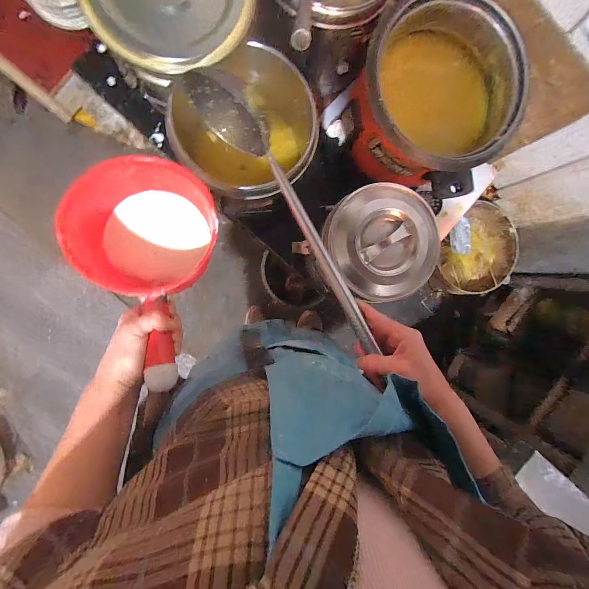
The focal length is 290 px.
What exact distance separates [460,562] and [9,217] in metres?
1.51

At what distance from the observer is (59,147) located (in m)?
1.08

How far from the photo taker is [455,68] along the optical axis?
0.62 metres

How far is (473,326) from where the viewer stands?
119.0 centimetres

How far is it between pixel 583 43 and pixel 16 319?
5.759ft

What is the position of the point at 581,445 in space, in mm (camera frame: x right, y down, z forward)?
(644, 339, 645)

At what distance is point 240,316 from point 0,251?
921 millimetres

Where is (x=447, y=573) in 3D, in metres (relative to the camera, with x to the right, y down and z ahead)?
(0.073, 0.134, 0.138)

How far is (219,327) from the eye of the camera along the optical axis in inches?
47.04

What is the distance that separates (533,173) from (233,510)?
108.8 centimetres

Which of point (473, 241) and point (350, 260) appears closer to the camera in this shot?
point (350, 260)

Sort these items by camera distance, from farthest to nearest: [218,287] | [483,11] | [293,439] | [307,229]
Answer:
[218,287], [483,11], [307,229], [293,439]

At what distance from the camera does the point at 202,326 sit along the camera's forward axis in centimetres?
117.2

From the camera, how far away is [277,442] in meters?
0.18

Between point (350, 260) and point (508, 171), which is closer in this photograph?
point (350, 260)

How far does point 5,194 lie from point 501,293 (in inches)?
74.76

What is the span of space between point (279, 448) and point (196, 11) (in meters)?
0.66

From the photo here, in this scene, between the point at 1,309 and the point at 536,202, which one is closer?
the point at 536,202

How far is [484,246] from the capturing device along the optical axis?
99.1cm

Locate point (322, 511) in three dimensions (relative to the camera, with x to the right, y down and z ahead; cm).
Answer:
(1.5, 11.2, 14.9)

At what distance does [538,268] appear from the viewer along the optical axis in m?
1.03

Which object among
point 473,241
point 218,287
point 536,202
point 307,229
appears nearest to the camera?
point 307,229

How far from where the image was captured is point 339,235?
522mm
